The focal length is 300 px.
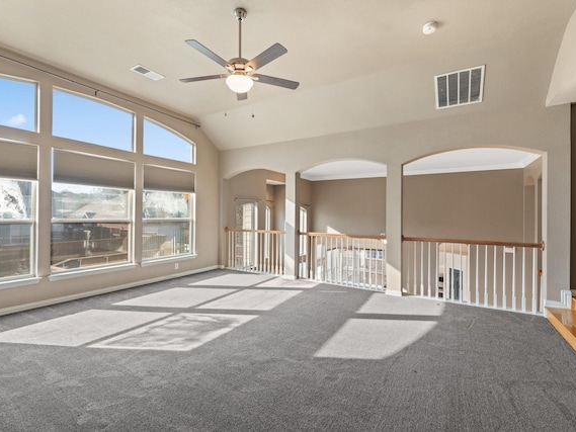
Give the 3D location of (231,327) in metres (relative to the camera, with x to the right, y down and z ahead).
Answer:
(-0.67, 1.31, 3.54)

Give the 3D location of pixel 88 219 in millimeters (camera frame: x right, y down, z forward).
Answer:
(-3178, 50, 4715)

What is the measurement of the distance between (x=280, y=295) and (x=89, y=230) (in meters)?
3.24

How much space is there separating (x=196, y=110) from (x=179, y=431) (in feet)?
17.9

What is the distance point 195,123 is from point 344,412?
596cm

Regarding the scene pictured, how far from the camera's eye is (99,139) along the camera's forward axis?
4.80 metres

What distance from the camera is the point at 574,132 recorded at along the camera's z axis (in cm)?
407

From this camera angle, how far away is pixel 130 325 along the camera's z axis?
11.6 feet

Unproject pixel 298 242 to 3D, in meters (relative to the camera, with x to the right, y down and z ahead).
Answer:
(0.20, 0.54, 6.21)

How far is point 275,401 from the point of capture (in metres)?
2.16

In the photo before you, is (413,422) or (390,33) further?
(390,33)

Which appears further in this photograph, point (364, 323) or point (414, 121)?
point (414, 121)

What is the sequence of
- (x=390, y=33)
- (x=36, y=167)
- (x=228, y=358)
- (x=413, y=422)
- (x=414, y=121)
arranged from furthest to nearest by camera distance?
(x=414, y=121), (x=36, y=167), (x=390, y=33), (x=228, y=358), (x=413, y=422)

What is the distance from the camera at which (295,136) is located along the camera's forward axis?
236 inches

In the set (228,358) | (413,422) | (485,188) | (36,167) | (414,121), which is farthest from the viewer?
(485,188)

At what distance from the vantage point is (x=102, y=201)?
492 cm

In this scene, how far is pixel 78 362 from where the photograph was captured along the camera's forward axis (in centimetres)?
263

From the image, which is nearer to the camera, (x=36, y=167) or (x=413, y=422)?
(x=413, y=422)

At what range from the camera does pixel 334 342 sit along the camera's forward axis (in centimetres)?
317

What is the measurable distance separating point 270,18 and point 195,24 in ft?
2.76

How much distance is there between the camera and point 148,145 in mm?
5573

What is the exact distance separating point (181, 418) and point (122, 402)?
50 cm

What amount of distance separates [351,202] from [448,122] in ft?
19.3
